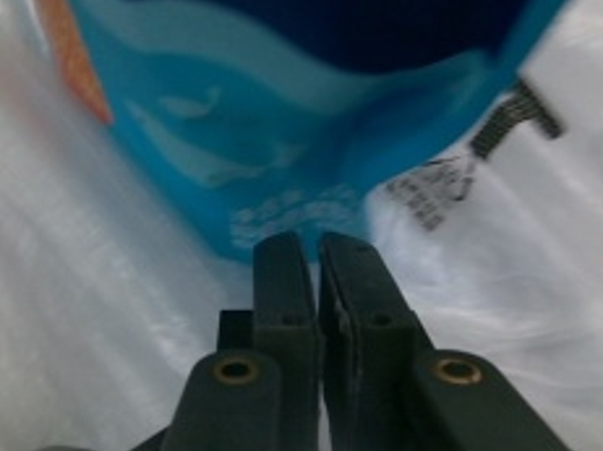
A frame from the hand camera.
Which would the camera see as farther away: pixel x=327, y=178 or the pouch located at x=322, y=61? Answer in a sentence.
Between pixel x=327, y=178 and the pouch located at x=322, y=61, the greater distance from the camera belongs to pixel x=327, y=178.
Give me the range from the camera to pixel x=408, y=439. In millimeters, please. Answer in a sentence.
Seen from the camera, pixel x=408, y=439 lies at a depth of 74 millimeters.
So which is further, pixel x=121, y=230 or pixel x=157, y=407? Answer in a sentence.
Of pixel x=121, y=230 and pixel x=157, y=407, the one sitting further away is pixel x=121, y=230.
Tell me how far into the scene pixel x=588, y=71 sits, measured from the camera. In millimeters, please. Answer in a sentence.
The camera sees pixel x=588, y=71 at a depth of 196 millimeters.
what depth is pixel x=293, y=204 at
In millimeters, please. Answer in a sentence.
The estimated depth of pixel x=293, y=204 from the camera is 103 millimeters.
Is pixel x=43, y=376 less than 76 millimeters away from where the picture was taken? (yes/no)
No.
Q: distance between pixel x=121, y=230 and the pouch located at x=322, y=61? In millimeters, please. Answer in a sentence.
Measured point to point, pixel x=121, y=230 and the pouch located at x=322, y=61 are 94 millimeters apart.
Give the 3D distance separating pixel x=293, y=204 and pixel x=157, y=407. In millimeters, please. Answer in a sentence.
The straight-line distance between pixel x=293, y=204 and pixel x=157, y=407 is 66 millimeters.
